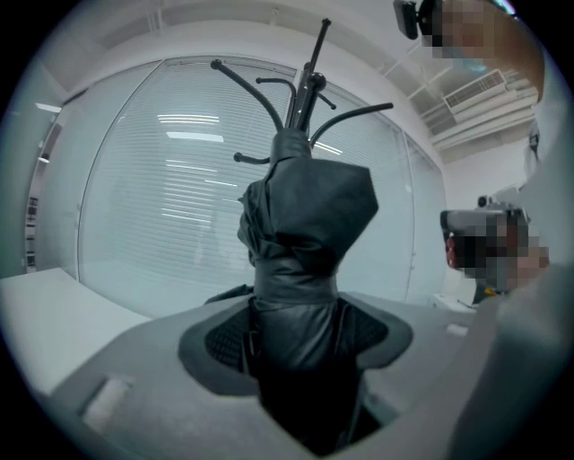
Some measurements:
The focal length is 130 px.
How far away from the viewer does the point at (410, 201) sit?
45.3 inches
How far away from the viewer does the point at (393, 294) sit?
41.0 inches
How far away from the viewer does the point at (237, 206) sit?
26.7 inches
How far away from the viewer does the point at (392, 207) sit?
41.0 inches
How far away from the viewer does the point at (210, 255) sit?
24.8 inches
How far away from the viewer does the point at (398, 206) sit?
42.3 inches
